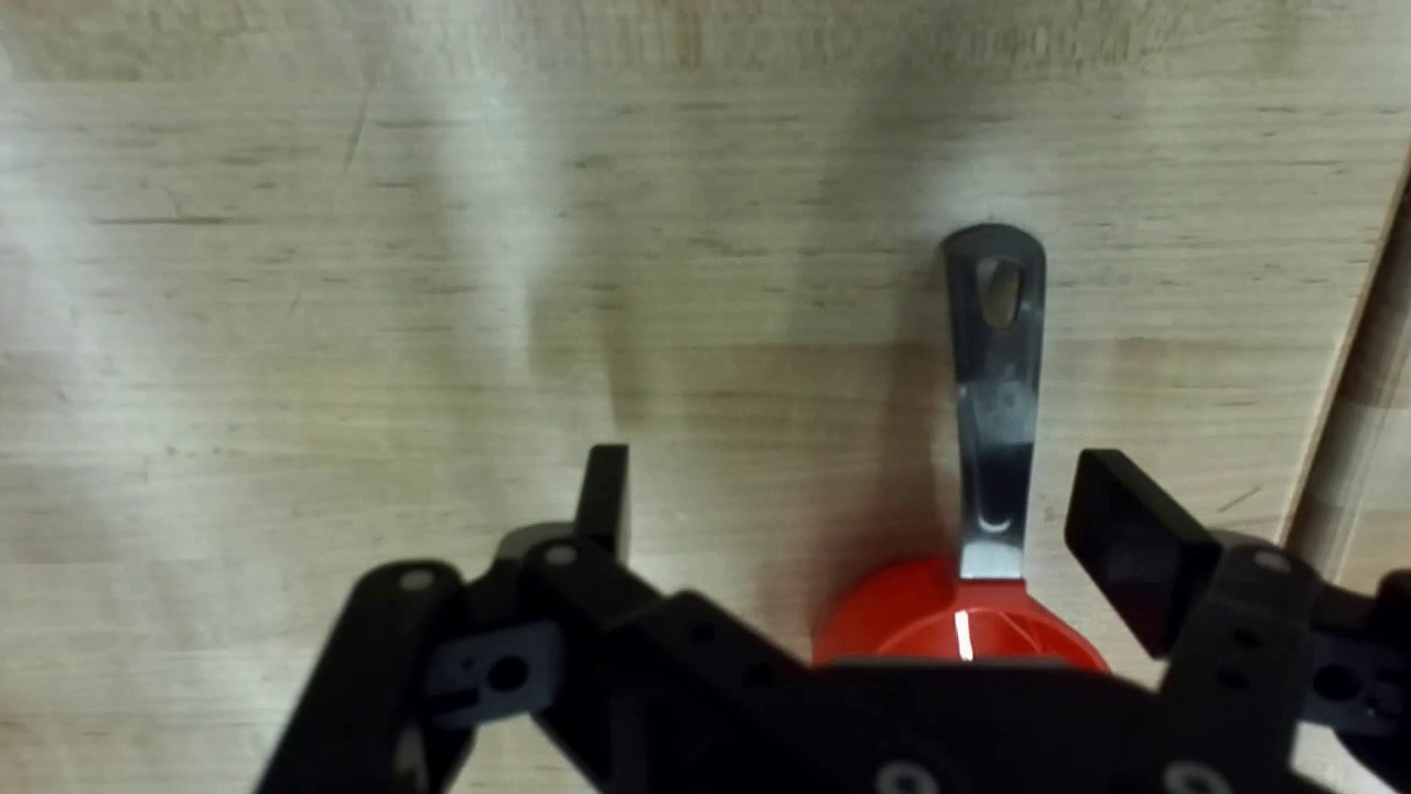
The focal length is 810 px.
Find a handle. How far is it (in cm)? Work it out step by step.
Pixel: (997, 343)
Edge pixels: (991, 224), (1011, 578)
Size in pixels = √((1011 - 991)² + (578 - 224)²) = 355 px
Actual size ≈ 7.1 cm
Distance from the camera = focal length × actual size / size in pixels = 810 × 7.1 / 355 = 16.2 cm
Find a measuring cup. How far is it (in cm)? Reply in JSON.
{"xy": [943, 608], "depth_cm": 16.0}
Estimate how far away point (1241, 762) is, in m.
0.07
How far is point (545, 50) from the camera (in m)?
0.15
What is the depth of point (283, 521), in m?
0.19
